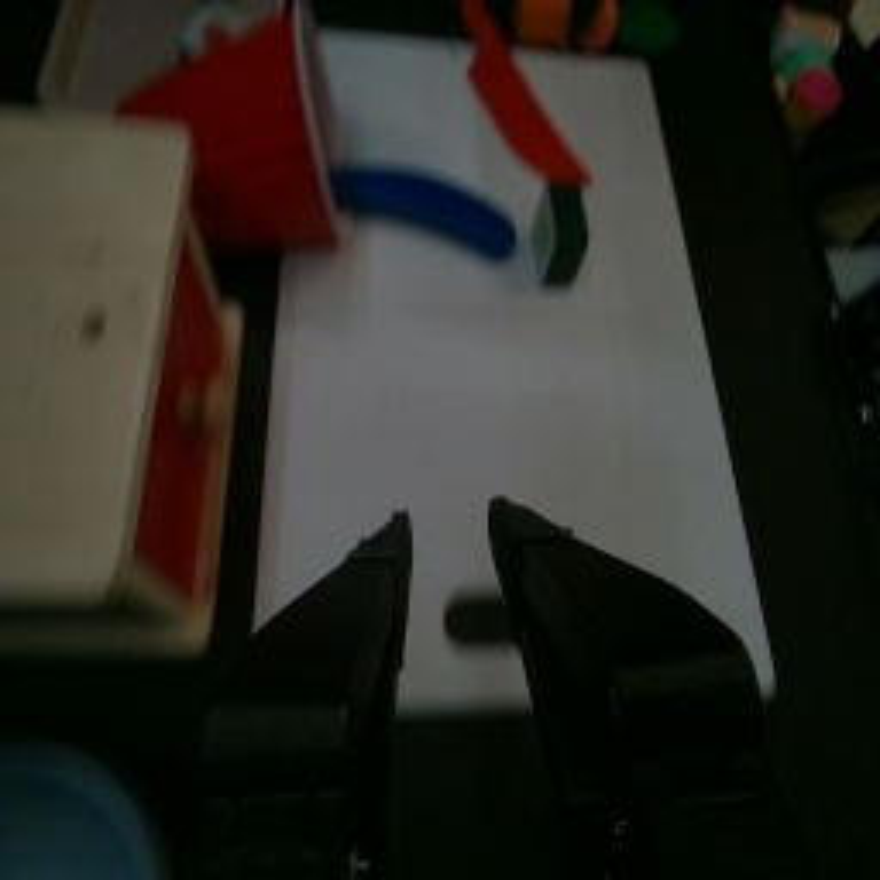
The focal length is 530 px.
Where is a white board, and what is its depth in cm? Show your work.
Location: (427, 376)
Endpoints: (276, 372), (709, 372)
Size in the image = 709 - 276 = 433 px
True size ~ 24.6 cm
Depth = focal length * true size / size in the image = 530 * 24.6 / 433 = 30.1 cm
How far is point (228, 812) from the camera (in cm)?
6.8
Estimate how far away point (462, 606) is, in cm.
24.7
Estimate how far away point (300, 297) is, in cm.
30.9
